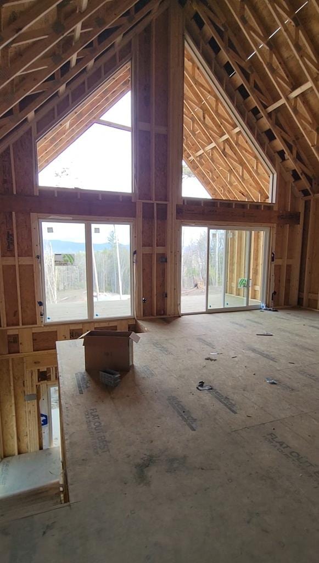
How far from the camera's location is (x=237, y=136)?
787 centimetres

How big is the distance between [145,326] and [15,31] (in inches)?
181

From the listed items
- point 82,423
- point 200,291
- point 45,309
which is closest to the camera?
point 82,423

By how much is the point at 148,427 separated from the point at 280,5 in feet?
22.7

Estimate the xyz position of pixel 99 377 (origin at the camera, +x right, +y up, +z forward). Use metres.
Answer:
(-0.70, -1.12, 3.37)

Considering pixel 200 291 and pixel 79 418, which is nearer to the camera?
pixel 79 418

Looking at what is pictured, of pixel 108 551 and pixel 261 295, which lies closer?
pixel 108 551

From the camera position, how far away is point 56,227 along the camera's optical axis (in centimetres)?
572

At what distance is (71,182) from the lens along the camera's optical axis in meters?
7.10

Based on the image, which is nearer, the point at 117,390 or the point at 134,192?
the point at 117,390

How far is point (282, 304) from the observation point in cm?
798

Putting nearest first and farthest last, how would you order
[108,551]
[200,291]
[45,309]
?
[108,551] < [45,309] < [200,291]

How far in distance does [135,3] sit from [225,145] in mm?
4616

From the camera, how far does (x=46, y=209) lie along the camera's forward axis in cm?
552

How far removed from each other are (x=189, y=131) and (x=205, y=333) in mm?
7387

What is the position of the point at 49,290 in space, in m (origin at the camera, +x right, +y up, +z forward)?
(-2.20, -0.17, 5.80)

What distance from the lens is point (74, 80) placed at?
17.6 feet

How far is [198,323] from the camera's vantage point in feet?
19.9

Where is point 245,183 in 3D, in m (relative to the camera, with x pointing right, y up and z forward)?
(2.72, 3.09, 9.20)

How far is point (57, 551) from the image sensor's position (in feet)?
4.71

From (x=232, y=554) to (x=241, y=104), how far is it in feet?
26.0

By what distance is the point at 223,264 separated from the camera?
7383 mm

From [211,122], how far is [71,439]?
8.87 metres
